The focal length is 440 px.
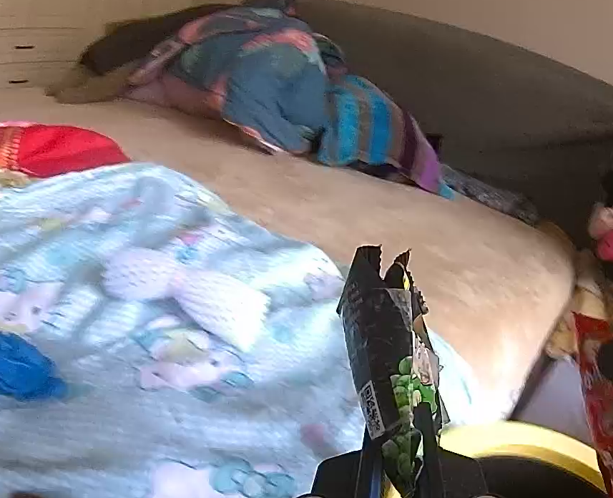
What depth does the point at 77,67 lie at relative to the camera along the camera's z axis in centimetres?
144.7

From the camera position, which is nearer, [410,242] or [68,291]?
[68,291]

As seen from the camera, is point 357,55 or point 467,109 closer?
point 467,109

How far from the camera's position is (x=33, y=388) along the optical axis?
0.24 m

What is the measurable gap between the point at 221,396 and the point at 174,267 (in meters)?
0.12

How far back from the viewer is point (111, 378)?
276 mm

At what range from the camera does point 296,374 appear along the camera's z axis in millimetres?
349

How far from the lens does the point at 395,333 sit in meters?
0.11

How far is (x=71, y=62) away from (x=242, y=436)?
2.90 metres

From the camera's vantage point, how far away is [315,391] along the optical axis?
0.32 metres

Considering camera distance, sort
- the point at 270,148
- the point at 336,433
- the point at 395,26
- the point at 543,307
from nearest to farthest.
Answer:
the point at 336,433, the point at 543,307, the point at 270,148, the point at 395,26

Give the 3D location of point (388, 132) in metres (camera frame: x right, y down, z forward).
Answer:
(0.213, -0.323, 1.172)

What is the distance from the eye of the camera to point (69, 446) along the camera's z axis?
0.21m

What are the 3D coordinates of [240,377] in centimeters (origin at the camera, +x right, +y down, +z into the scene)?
(-5.4, 9.8, 33.4)

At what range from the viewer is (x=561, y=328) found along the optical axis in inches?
35.38

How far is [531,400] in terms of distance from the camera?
2.978 ft

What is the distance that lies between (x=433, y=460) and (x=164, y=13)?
3.30 meters

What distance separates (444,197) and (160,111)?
968 mm

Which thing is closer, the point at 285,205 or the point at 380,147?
the point at 285,205

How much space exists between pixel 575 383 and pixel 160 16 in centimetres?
180.6

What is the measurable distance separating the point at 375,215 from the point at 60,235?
0.59 metres

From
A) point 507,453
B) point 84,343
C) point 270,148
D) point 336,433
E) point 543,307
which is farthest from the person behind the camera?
point 270,148

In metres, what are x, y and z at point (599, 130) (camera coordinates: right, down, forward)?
(0.984, -0.460, 1.257)
